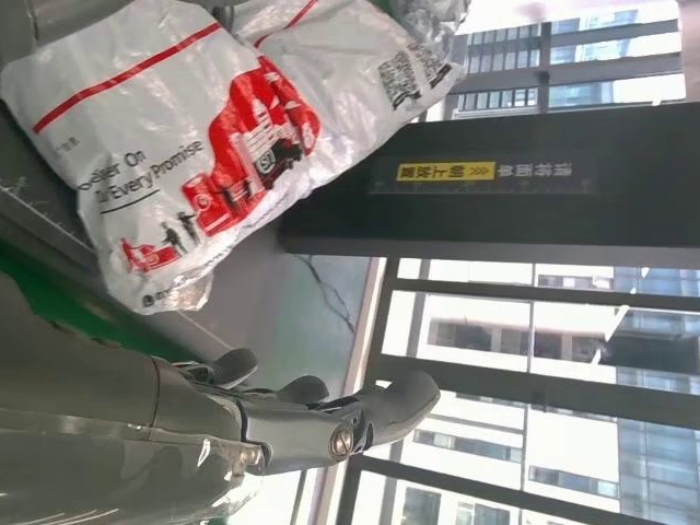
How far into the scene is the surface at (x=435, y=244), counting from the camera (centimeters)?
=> 40 cm
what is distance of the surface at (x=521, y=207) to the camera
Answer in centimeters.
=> 38 cm
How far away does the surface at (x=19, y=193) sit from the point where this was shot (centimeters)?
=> 22 cm
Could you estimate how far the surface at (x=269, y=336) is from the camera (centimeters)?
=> 45 cm
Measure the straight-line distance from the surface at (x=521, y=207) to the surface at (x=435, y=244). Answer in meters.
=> 0.07 m
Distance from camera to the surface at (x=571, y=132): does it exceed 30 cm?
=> Yes
